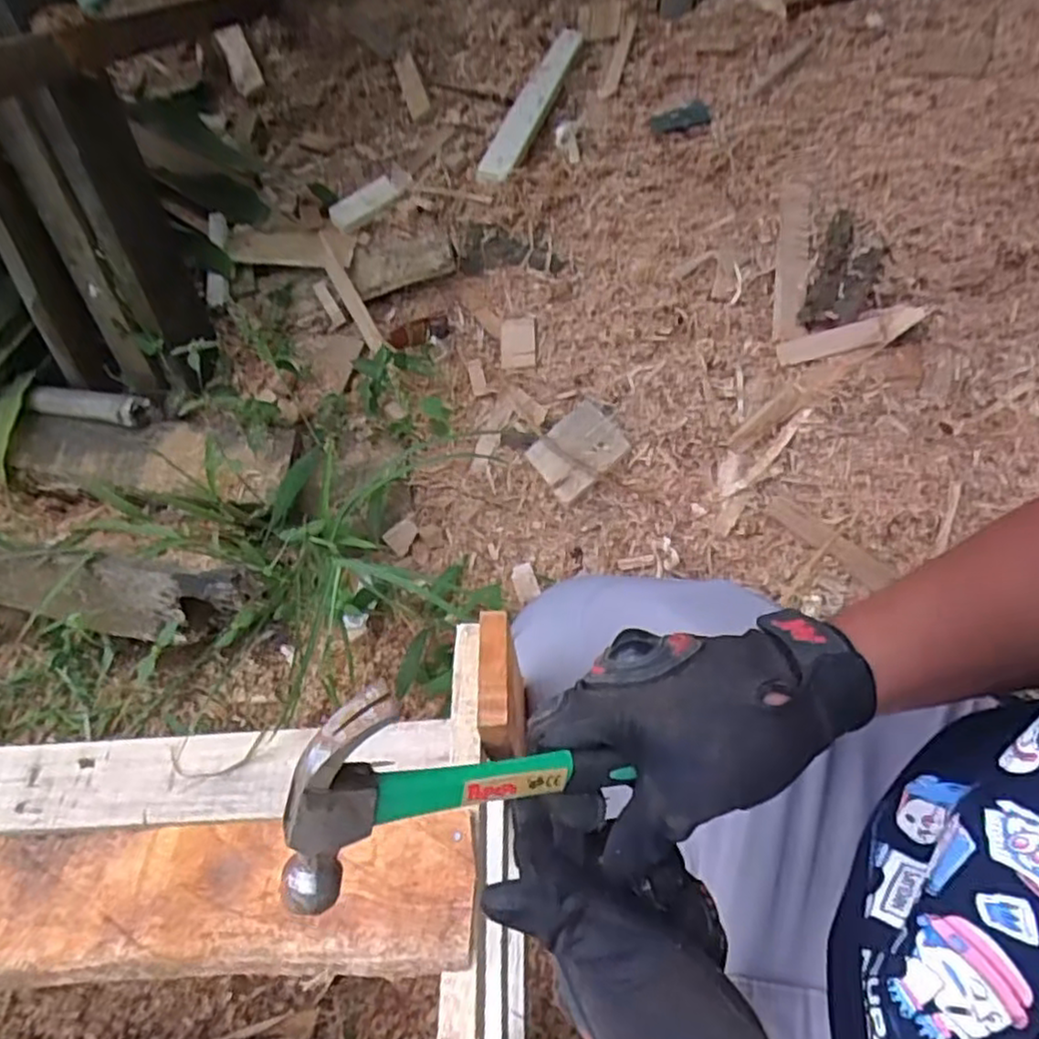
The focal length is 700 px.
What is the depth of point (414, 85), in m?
1.077
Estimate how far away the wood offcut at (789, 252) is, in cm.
82.2
